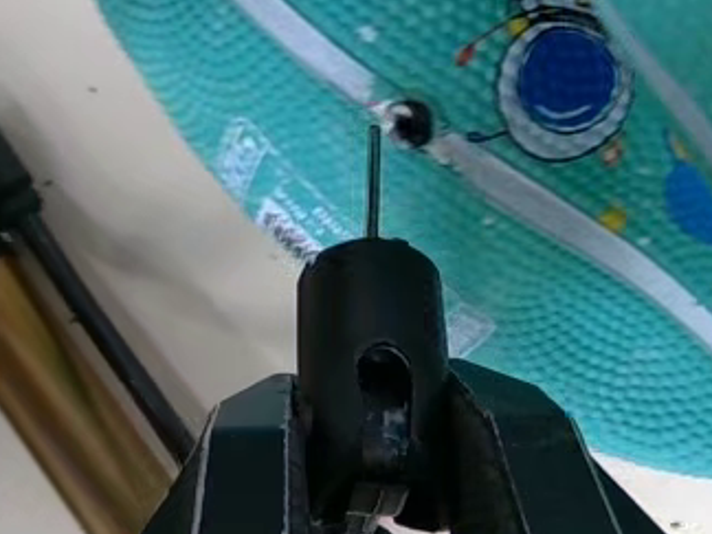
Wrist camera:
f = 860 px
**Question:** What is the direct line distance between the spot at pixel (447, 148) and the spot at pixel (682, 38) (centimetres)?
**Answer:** About 4.7 cm

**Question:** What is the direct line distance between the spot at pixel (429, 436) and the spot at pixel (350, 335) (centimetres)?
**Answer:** About 1.4 cm

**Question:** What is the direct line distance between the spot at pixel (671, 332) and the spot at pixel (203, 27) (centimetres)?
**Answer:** About 9.0 cm

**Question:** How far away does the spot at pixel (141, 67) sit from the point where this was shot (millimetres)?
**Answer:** About 161 mm

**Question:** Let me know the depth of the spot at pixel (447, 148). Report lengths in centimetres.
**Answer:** About 13.3 cm

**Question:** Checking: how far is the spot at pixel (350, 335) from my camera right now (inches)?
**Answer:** About 3.7 in

